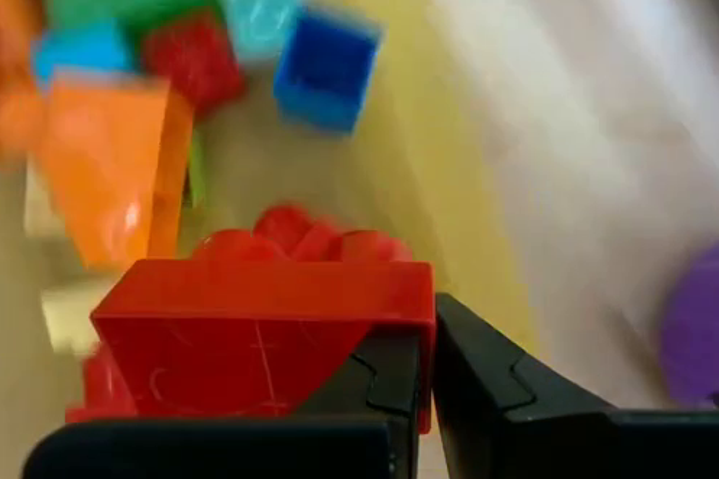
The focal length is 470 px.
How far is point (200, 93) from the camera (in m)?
0.194
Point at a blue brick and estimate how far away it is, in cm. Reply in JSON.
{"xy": [91, 48], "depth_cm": 17.8}
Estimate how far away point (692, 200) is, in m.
0.247
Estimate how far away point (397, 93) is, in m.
0.229
